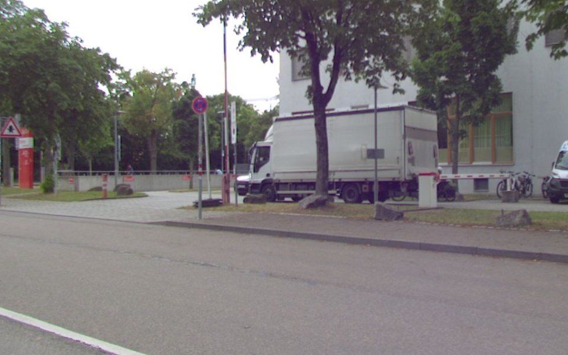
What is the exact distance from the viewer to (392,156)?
20.8m

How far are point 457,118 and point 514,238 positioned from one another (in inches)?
829

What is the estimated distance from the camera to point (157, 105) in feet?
191

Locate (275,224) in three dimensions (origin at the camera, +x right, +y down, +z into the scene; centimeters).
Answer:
(-17, 102, 1346)

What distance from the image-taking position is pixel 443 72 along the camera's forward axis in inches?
986

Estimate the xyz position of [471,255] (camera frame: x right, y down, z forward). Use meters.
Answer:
(2.92, 1.18, 9.08)

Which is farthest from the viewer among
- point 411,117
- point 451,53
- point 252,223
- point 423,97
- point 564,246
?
point 423,97

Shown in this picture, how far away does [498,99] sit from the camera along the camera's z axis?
2478 cm

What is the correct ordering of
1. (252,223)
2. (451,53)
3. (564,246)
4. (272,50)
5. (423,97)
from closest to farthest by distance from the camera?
1. (564,246)
2. (252,223)
3. (272,50)
4. (451,53)
5. (423,97)

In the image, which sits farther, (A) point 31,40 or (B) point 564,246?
(A) point 31,40

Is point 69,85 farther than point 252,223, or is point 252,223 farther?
point 69,85

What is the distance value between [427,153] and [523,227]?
34.2 ft

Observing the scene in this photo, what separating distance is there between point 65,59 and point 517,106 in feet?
68.1

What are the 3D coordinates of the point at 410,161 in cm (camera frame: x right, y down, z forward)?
(449, -57, 2068)

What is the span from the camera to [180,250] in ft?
34.2

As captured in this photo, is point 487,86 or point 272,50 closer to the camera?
point 272,50

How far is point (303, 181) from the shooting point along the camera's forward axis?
76.8ft

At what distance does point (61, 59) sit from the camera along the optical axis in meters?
26.2

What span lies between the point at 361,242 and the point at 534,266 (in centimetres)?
328

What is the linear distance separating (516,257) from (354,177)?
1320 centimetres

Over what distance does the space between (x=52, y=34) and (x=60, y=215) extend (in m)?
10.6

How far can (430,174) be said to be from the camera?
71.3ft

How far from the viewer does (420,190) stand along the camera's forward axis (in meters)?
22.0
